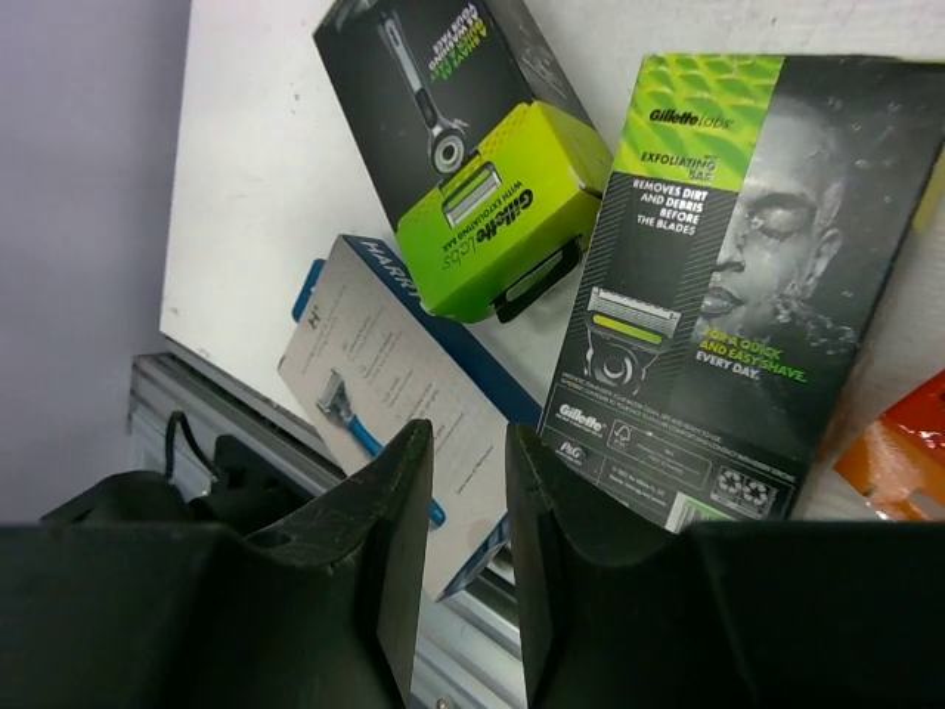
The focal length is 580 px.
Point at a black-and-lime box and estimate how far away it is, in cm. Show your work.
Location: (772, 180)
Edges: (594, 237), (871, 315)
Size in the image = sqrt((871 - 594)^2 + (315 - 237)^2) = 288 px
Real size: about 9.4 cm
Distance from the camera = focal length * real size / size in the image = 580 * 9.4 / 288 = 18.9 cm
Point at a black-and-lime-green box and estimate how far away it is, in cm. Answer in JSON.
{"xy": [488, 158], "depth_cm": 25.5}
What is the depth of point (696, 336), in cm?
19.8
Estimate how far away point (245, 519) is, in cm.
40.5
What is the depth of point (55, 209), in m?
0.52
